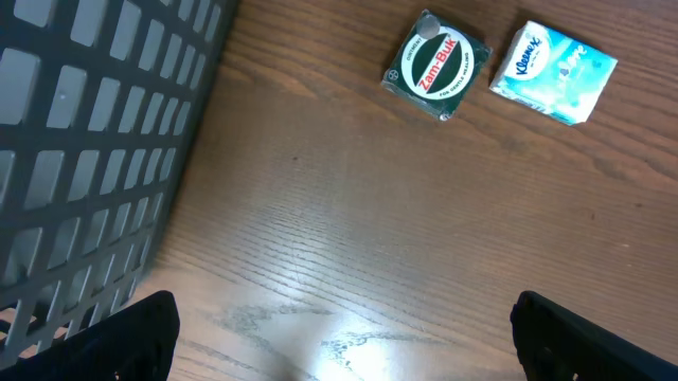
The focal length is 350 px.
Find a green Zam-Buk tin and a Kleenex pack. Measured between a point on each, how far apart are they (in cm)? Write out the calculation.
Green Zam-Buk tin: at (441, 58), depth ≈ 26.3 cm
Kleenex pack: at (554, 73), depth ≈ 25.8 cm
Difference across the image ≈ 8.5 cm
Depth difference = 26.3 - 25.8 = 0.5 cm
Straight-line distance = sqrt(difference across the image^2 + depth difference^2) = sqrt(8.5^2 + 0.5^2) = 8.5 cm
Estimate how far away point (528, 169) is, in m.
0.29
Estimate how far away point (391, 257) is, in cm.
30.8
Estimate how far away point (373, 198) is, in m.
0.30
